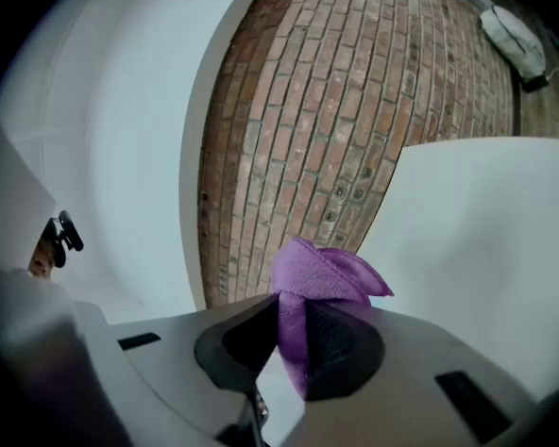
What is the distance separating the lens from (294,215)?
0.524m

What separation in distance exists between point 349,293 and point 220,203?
0.603 m

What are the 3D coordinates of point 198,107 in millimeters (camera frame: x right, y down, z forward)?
(-276, -386, 366)

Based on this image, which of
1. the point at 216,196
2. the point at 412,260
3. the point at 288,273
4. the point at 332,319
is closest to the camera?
the point at 332,319

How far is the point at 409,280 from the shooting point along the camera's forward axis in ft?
0.753

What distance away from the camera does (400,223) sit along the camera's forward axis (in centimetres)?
30.9

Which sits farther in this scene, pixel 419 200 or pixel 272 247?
pixel 272 247

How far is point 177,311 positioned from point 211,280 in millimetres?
465

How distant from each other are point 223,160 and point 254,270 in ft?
1.666

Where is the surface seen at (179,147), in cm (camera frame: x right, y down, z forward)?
(-32.3, -24.1, 38.0)

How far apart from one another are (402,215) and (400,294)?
20.6cm

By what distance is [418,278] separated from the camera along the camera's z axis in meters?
0.203

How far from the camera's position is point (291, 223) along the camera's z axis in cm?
53.7

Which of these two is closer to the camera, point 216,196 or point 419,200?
point 419,200

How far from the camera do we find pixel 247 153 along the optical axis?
0.484 meters

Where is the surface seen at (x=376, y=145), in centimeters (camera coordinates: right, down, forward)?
(30.7, -25.3, 36.6)

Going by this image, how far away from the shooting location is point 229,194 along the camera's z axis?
0.562 m

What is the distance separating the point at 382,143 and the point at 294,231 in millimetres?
442

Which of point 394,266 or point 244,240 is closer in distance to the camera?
point 394,266

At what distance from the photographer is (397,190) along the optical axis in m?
0.349

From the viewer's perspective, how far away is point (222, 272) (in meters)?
0.747

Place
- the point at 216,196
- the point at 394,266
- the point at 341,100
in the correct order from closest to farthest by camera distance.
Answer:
the point at 394,266 < the point at 341,100 < the point at 216,196

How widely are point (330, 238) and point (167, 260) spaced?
774 millimetres
